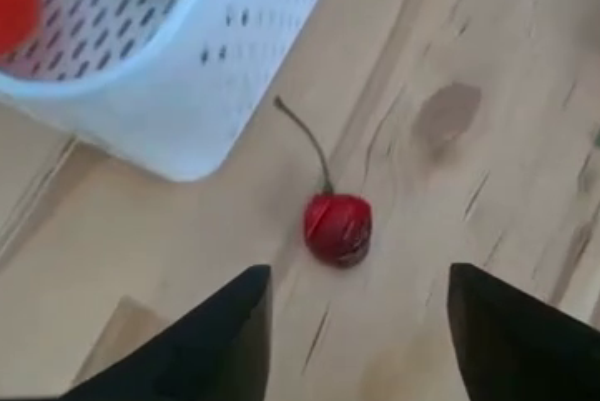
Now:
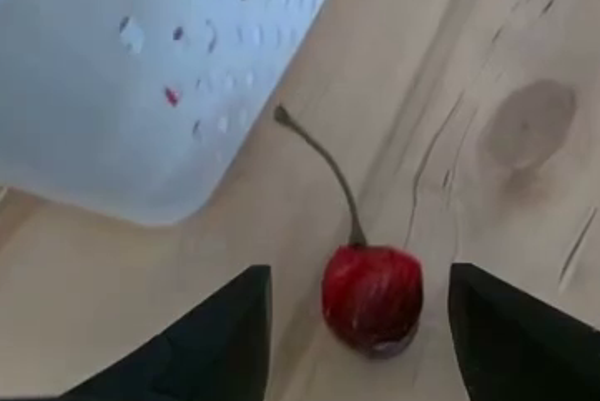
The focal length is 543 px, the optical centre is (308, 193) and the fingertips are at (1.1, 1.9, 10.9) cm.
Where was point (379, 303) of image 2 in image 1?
[342, 233]
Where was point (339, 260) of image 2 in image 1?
[315, 203]
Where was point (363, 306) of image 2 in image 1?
[331, 235]
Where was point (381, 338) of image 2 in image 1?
[344, 253]
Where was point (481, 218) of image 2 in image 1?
[412, 177]
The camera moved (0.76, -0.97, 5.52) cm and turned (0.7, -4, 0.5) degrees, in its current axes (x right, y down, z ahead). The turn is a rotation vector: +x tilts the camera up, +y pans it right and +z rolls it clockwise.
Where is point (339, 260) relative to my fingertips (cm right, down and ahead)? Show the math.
In image 1: (315, 203)
Lens distortion: small
Without the rotation = (315, 203) rotated by (-0.7, 4, -0.5) degrees = (353, 209)
Disparity in y = 209 - 260 = -51 px
Pixels from centre = 209 - 193 = 16 px
Depth = (focal length * move down - pixels from centre * move ahead) / disparity = (543 * (-0.97) - 16 * 5.52) / (-51) = (-526.71 - 88.32) / (-51) = -615.03 / (-51) = 12.1 cm
Right of the camera = (x - centre x) * depth / focal length = (339 - 308) * 12.1 / 543 = 0.7 cm
Down from the camera = (y - centre y) * depth / focal length = (260 - 193) * 12.1 / 543 = 1.5 cm
From the fingertips = (right, down, depth) - fingertips = (0.7, 1.5, 12.1) - (1.1, 1.9, 10.9) = (-0.4, -0.4, 1.2) cm
Between the fingers? maybe
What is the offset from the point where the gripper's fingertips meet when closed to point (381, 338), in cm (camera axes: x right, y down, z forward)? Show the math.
In image 1: (344, 253)
Lens distortion: small
Without the rotation = (344, 253) rotated by (-0.7, 4, -0.5) degrees = (383, 260)
Disparity in y = 260 - 338 = -78 px
Pixels from centre = 260 - 193 = 67 px
Depth = (focal length * move down - pixels from centre * move ahead) / disparity = (543 * (-0.97) - 67 * 5.52) / (-78) = (-526.71 - 369.84) / (-78) = -896.55 / (-78) = 11.5 cm
Right of the camera = (x - centre x) * depth / focal length = (381 - 308) * 11.5 / 543 = 1.5 cm
Down from the camera = (y - centre y) * depth / focal length = (338 - 193) * 11.5 / 543 = 3.1 cm
From the fingertips = (right, down, depth) - fingertips = (1.5, 3.1, 11.5) - (1.1, 1.9, 10.9) = (0.4, 1.2, 0.6) cm
Between the fingers? maybe
